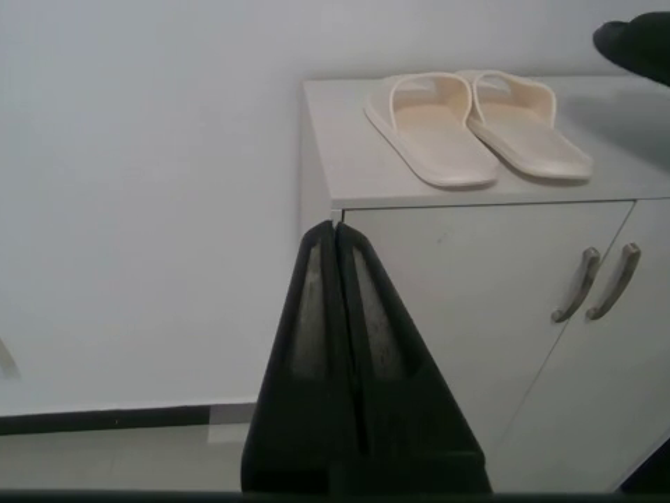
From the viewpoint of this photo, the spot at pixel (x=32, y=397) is 79.0 cm away.
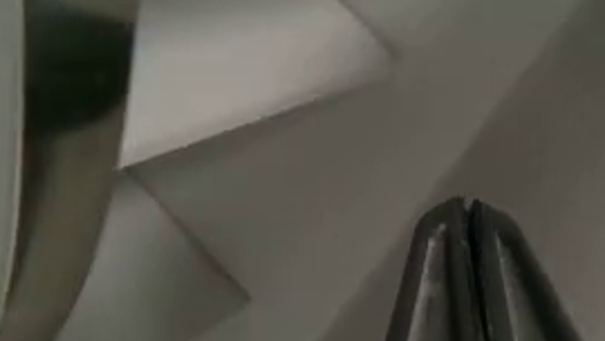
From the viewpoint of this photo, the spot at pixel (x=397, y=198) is 38.1 cm away.
